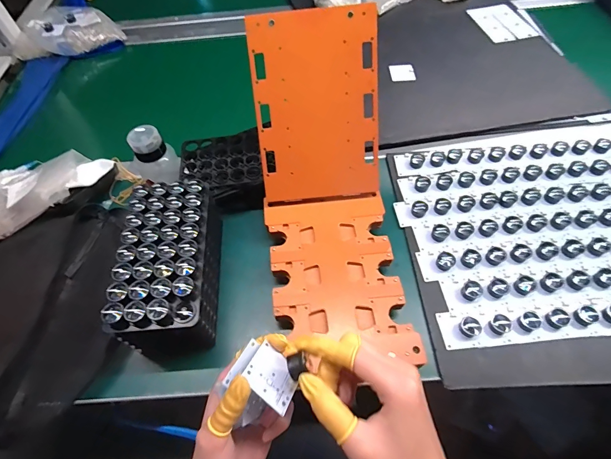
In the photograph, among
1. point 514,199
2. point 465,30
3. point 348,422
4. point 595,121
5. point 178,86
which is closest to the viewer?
point 348,422

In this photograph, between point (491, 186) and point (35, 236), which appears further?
point (491, 186)

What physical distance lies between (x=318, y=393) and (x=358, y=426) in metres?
0.034

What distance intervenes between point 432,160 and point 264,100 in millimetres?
287

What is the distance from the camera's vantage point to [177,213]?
0.406m

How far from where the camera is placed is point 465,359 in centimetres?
40.3

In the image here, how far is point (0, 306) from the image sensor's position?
407 millimetres

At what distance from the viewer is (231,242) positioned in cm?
49.3

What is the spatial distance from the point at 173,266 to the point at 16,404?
0.245m

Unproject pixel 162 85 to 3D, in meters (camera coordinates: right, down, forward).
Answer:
(-0.406, -0.407, 0.937)

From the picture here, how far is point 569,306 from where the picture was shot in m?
0.431

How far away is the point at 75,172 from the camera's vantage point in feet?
1.737

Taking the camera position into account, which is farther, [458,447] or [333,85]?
[458,447]

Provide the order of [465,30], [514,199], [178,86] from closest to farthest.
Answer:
1. [514,199]
2. [465,30]
3. [178,86]

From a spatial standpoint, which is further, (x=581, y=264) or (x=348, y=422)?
(x=581, y=264)

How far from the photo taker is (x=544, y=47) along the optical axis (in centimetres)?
69.0

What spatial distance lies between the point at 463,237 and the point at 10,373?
59.4 cm

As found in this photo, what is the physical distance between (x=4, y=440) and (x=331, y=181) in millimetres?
498

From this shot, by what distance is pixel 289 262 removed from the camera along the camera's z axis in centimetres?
44.5

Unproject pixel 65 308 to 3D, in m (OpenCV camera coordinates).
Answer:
(-0.310, 0.101, 0.420)

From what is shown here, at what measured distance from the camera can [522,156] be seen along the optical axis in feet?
1.842

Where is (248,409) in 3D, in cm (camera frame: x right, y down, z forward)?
(-4.8, 14.9, 27.9)

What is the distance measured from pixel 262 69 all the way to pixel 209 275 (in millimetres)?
269
